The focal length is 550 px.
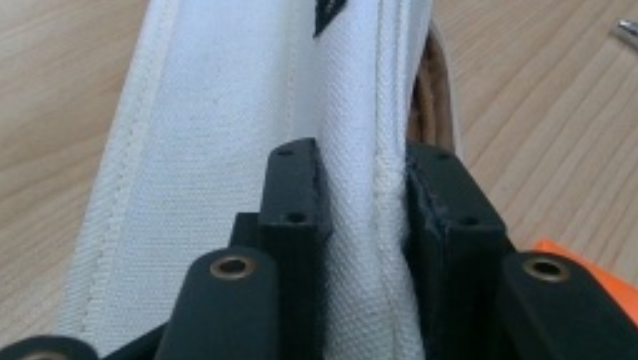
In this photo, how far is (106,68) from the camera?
20.2 centimetres

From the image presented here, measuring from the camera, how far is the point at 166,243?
164 mm

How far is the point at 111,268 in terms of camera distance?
0.517 feet

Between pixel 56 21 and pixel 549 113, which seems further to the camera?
pixel 549 113

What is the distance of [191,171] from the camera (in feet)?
0.58

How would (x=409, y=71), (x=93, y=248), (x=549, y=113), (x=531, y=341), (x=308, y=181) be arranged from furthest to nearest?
(x=549, y=113)
(x=93, y=248)
(x=409, y=71)
(x=308, y=181)
(x=531, y=341)

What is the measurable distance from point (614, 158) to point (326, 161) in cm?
17.4

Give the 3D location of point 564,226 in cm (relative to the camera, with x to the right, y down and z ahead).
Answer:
(9.3, 1.8, 20.5)

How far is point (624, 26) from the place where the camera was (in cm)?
27.0

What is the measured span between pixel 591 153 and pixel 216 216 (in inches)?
6.31

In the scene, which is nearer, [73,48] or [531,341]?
[531,341]

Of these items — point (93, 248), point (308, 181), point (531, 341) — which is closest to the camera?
point (531, 341)

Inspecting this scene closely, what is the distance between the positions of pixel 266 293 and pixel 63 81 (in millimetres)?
160

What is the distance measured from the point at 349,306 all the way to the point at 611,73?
0.23 m

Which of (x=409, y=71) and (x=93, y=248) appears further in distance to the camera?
(x=93, y=248)

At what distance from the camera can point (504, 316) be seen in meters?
0.07

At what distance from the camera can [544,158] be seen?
221mm

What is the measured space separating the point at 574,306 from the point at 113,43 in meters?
0.19

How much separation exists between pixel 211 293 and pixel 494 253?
0.04 m

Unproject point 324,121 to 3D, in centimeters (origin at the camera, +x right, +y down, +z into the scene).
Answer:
(0.1, -1.2, 11.3)

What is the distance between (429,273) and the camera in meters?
0.09

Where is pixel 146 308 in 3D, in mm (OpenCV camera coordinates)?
(-48, 36, 150)

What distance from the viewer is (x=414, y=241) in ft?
0.31
